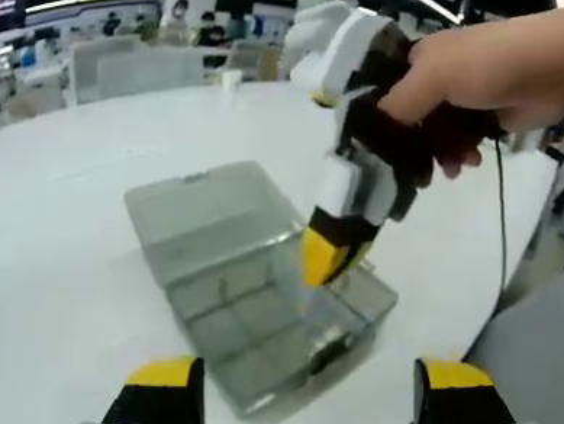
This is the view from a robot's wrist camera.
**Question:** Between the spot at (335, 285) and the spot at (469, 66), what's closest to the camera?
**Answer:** spot at (469, 66)

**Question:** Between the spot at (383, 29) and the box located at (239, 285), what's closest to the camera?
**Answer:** spot at (383, 29)

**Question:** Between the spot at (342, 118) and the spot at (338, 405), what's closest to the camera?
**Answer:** spot at (342, 118)

